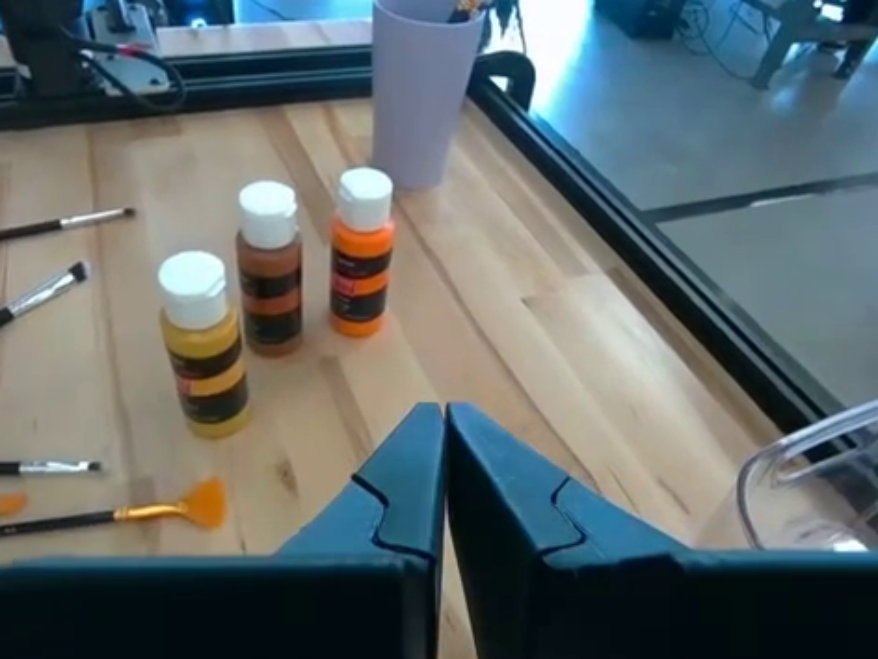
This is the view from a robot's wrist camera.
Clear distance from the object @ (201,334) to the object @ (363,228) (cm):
7.3
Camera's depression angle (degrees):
46
